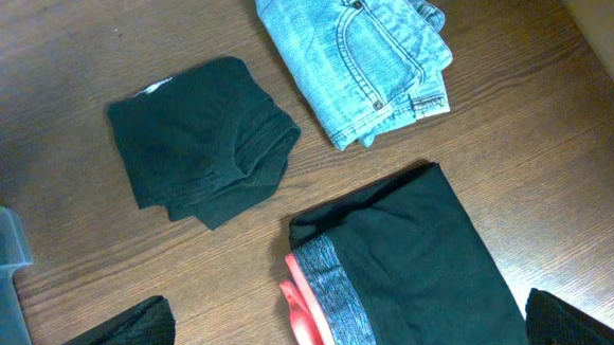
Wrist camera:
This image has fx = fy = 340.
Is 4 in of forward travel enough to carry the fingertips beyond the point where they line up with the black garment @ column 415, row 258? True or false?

False.

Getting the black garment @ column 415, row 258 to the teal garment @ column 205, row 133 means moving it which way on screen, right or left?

Left.

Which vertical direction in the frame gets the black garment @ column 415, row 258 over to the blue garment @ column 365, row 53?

Up.

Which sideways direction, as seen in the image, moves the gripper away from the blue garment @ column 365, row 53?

Left.

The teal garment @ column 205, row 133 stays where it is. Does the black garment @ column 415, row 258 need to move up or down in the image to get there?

Up.

